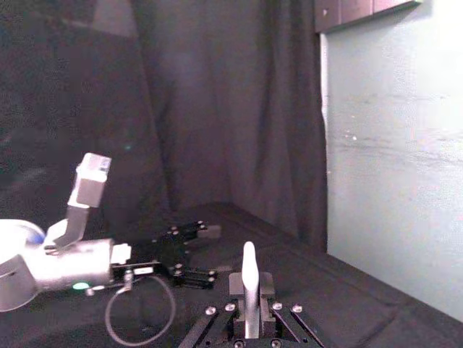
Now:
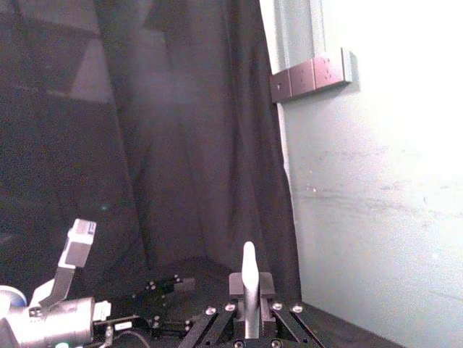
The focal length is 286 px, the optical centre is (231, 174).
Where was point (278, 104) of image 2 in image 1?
[322, 34]
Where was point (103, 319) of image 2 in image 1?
[122, 262]
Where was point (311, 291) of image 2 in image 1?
[339, 246]
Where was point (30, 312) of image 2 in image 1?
[45, 250]
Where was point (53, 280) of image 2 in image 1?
[66, 220]
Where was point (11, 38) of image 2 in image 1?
out of view
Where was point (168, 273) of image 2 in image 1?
[192, 217]
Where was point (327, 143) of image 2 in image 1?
[377, 84]
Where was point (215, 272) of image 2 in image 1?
[241, 219]
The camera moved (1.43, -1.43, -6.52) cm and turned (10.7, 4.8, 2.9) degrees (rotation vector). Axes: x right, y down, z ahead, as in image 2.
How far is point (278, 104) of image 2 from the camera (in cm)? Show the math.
Same point in image 1: (322, 34)
Lens distortion: small
Without the rotation = (322, 34) rotated by (-10.7, -4.8, -2.9) degrees = (286, 94)
Parallax in y = 94 - 104 = -10 px
Pixels from centre = 94 - 174 = -80 px
Depth = (focal length * move down - pixels from centre * move ahead) / parallax = (286 * (-1.43) - (-80) * (-6.52)) / (-10) = (-408.98 - 521.6) / (-10) = -930.58 / (-10) = 93.1 cm
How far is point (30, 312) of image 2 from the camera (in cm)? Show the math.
Same point in image 1: (45, 250)
Lens distortion: small
Without the rotation = (45, 250) rotated by (-10.7, -4.8, -2.9) degrees = (-2, 330)
Parallax in x = -2 - 30 = -32 px
Pixels from centre = -2 - 231 = -233 px
Depth = (focal length * move right - pixels from centre * move ahead) / parallax = (286 * 1.43 - (-233) * (-6.52)) / (-32) = (408.98 - 1519.16) / (-32) = -1110.18 / (-32) = 34.7 cm
